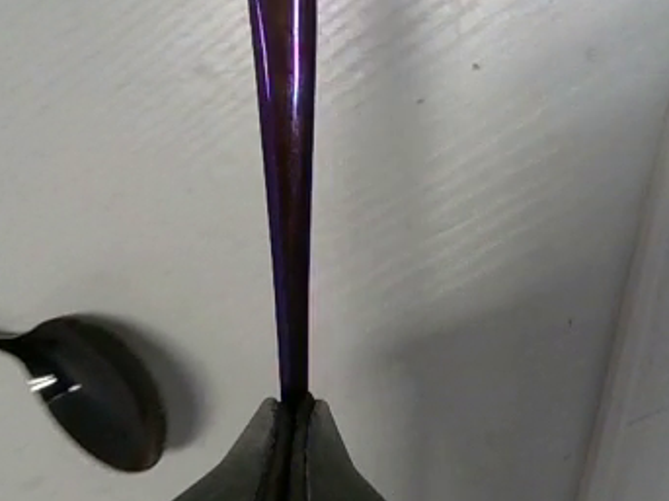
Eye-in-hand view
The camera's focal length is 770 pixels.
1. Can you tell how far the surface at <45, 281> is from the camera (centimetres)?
Close to 21.0 centimetres.
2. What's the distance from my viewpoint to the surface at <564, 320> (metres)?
It's roughly 0.180 metres from the lens.
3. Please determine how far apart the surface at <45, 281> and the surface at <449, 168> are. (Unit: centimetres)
I get 11.4 centimetres.
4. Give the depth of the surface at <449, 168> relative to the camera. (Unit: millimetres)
It's about 178 millimetres away.
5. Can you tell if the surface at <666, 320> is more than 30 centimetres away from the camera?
No.
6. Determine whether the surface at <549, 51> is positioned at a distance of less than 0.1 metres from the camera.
No.
